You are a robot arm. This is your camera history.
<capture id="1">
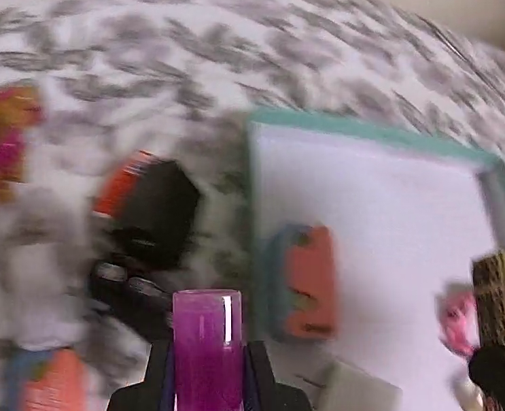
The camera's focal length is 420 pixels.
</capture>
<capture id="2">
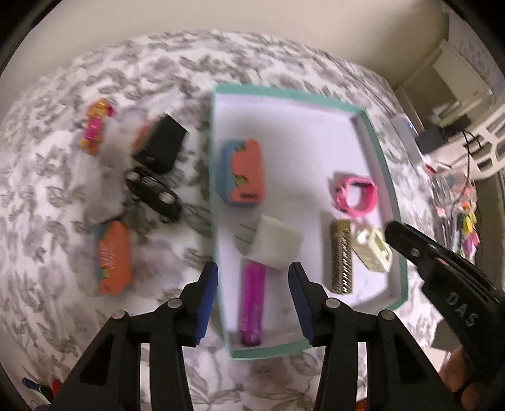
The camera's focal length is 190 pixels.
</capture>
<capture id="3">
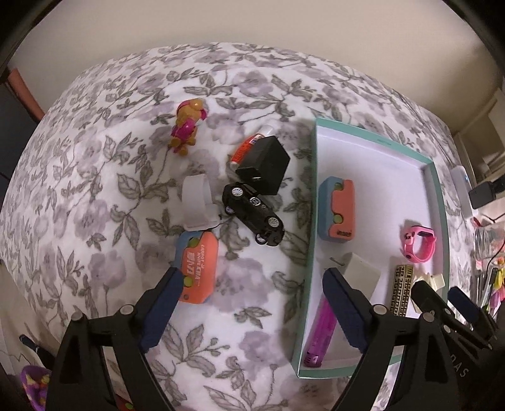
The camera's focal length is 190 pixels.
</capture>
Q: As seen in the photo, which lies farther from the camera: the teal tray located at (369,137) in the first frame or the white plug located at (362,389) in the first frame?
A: The teal tray.
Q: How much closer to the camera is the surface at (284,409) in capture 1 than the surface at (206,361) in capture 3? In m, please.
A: 0.07m.
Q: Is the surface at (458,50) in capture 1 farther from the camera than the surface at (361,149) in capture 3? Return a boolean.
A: True
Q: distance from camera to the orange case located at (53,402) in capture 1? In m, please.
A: 0.17m.
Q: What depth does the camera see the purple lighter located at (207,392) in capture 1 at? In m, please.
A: 0.11m.
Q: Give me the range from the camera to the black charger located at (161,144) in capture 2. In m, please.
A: 0.16m.
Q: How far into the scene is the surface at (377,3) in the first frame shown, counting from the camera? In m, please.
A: 0.46m.
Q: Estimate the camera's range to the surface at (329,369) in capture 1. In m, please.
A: 0.21m.
